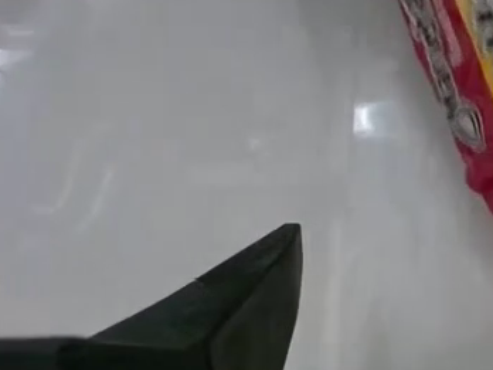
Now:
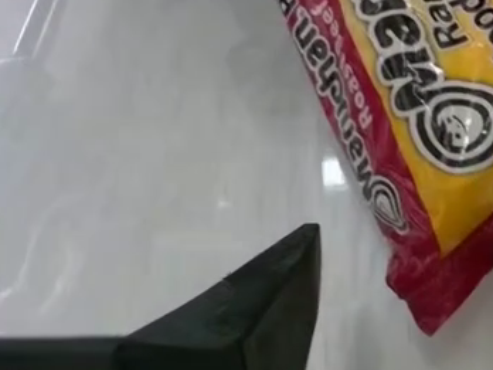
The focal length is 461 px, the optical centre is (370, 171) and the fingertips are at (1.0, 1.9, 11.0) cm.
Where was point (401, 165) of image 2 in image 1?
[486, 94]
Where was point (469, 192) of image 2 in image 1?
out of view
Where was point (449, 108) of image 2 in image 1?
out of view
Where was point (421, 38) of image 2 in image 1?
out of view
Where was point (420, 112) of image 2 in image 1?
out of view
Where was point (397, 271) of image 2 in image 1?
[474, 173]
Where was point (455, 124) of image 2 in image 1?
out of view
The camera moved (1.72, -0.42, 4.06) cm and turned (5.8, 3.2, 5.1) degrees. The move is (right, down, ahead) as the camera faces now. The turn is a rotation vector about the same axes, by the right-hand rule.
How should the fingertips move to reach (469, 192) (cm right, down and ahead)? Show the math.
In image 1: out of view, so can't triangulate
Estimated depth ~ 9.9 cm
Right of the camera = (x - centre x) * depth / focal length = (469 - 370) * 9.9 / 461 = 2.1 cm
Down from the camera = (y - centre y) * depth / focal length = (192 - 171) * 9.9 / 461 = 0.5 cm
Offset = (right, down, depth) - fingertips = (2.1, 0.5, 9.9) - (1.0, 1.9, 11.0) = (1.1, -1.4, -1.1) cm
Between the fingers? maybe
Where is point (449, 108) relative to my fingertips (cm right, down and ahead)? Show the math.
In image 1: out of view, so can't triangulate
Estimated depth ~ 10.2 cm
Right of the camera = (x - centre x) * depth / focal length = (449 - 370) * 10.2 / 461 = 1.7 cm
Down from the camera = (y - centre y) * depth / focal length = (108 - 171) * 10.2 / 461 = -1.4 cm
Offset = (right, down, depth) - fingertips = (1.7, -1.4, 10.2) - (1.0, 1.9, 11.0) = (0.7, -3.3, -0.8) cm
Between the fingers? no
